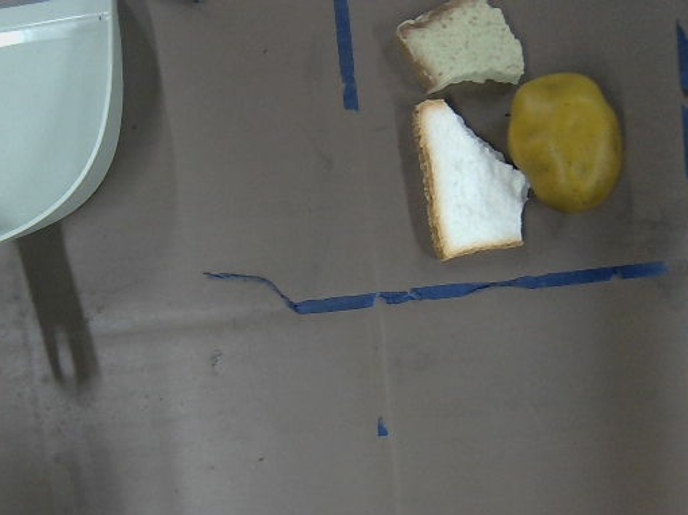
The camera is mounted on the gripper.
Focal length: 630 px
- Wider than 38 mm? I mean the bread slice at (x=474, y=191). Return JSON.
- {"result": true}
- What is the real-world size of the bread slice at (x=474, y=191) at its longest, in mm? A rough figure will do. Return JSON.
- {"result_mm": 87}
